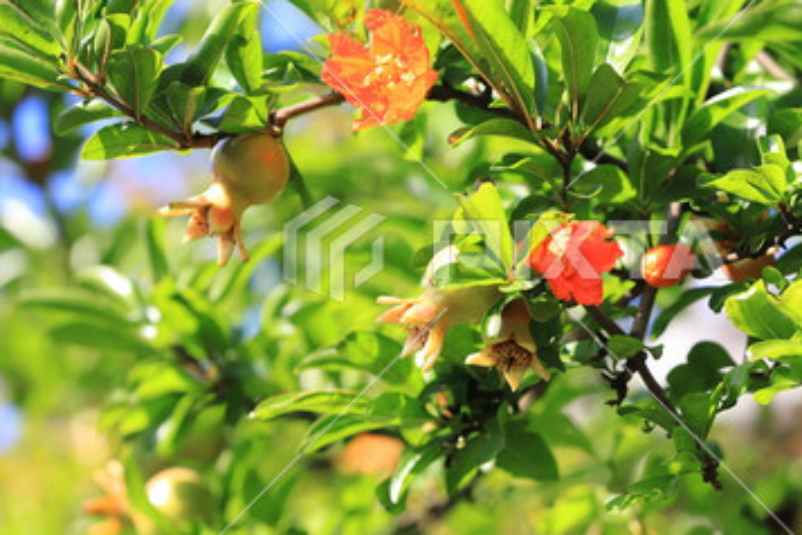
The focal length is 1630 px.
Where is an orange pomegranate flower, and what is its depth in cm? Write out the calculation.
Pixel: (380, 70)
Opposite edges: (380, 122), (383, 10)
Apparent size = √((383 - 380)² + (122 - 10)²) = 112 px
Actual size ≈ 4.5 cm
Depth = focal length × actual size / apparent size = 1630 × 4.5 / 112 = 65.5 cm
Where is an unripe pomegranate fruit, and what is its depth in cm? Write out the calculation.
Pixel: (234, 189)
Opposite edges: (187, 241), (275, 138)
Apparent size = √((275 - 187)² + (241 - 138)²) = 135 px
Actual size ≈ 5.7 cm
Depth = focal length × actual size / apparent size = 1630 × 5.7 / 135 = 68.8 cm
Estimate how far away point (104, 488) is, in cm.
96.3
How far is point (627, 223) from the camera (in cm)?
70.8
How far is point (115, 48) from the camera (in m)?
0.646
